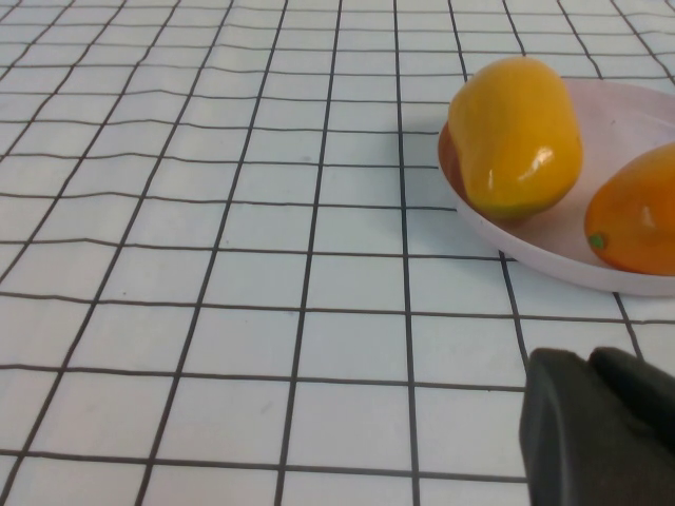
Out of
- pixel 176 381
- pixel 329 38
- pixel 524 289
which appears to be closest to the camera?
pixel 176 381

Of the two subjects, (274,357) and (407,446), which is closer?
(407,446)

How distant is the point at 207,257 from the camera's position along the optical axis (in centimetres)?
31.1

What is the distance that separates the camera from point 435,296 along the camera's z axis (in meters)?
0.288

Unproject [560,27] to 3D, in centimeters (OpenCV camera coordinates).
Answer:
(17.3, -17.8, 49.0)

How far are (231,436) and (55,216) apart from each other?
6.72 inches

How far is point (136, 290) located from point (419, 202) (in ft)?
0.491

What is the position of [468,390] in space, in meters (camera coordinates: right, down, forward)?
(0.053, 0.051, 0.251)

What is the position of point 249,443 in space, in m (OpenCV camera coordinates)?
(-0.031, 0.067, 0.236)

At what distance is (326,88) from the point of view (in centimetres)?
43.1

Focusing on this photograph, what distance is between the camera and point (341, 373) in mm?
258

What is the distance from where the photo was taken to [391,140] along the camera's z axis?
1.254 feet

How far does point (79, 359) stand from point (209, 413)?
0.064m

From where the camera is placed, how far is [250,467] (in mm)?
229

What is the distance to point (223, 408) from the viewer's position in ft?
0.811

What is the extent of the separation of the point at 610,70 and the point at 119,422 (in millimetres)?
384

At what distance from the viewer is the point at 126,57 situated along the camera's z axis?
0.473m

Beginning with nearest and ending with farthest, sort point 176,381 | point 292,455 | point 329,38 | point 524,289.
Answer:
point 292,455 < point 176,381 < point 524,289 < point 329,38

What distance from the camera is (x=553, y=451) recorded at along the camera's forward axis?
0.092 metres

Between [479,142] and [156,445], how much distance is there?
0.635ft

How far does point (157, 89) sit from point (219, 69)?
0.048 metres

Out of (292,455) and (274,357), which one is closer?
(292,455)

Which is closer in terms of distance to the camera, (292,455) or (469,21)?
(292,455)
